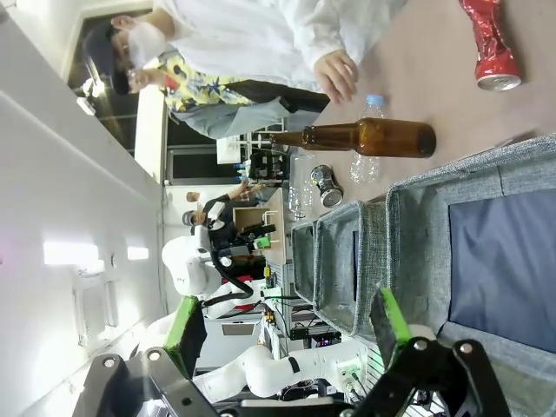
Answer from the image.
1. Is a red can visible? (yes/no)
Yes.
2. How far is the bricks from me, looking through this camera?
No bricks in view.
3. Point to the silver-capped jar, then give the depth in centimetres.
Not in the image.
